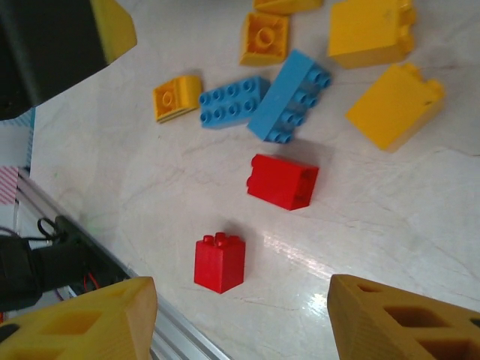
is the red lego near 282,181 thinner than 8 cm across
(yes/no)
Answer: Yes
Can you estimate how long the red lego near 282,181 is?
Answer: 5 cm
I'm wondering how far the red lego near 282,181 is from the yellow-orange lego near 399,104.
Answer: 8 cm
